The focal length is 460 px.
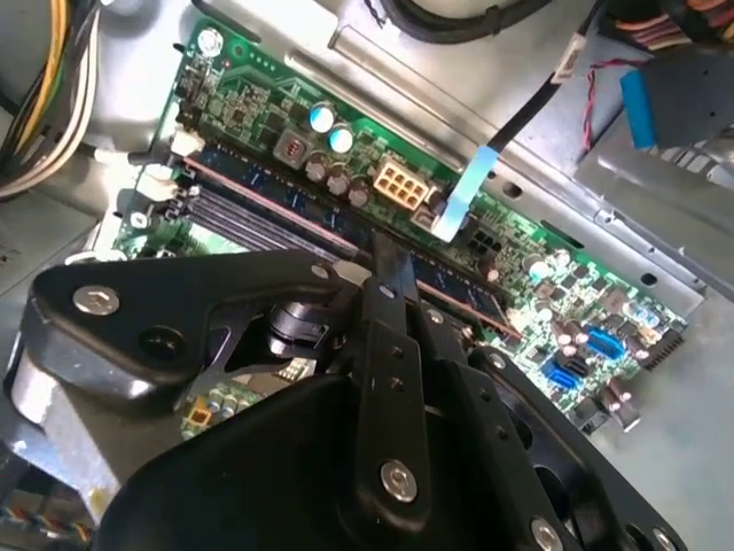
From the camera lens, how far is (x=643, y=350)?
8.46 inches

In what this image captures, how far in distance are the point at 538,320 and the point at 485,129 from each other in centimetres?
9.0

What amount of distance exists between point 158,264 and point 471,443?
66mm

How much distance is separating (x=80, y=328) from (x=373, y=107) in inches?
5.27

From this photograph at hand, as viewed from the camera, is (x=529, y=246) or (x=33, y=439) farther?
(x=529, y=246)

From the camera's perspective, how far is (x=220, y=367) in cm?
9.4

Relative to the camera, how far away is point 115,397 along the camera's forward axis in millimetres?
65

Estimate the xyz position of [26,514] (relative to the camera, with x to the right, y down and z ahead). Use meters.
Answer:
(-0.158, 0.112, 0.209)

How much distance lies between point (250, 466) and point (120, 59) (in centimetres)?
15.8

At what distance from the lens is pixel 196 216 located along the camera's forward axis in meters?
0.173

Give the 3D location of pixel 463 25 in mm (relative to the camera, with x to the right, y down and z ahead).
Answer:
(34, -87, 157)

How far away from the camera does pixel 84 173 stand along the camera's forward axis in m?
0.178

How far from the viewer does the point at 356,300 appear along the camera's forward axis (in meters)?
0.120

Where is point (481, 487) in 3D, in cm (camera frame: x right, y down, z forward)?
(1.8, 3.4, 7.1)

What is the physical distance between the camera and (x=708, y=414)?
0.633ft

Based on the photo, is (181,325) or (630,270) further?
(630,270)

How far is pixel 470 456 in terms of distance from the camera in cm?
7.7

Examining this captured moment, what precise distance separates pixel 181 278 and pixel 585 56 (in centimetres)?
16.1

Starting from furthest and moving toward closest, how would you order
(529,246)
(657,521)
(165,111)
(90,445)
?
(529,246), (165,111), (657,521), (90,445)

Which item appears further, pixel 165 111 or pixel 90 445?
pixel 165 111

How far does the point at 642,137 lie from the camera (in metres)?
0.125

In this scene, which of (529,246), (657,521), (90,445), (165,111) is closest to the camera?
(90,445)

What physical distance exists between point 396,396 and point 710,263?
0.096m
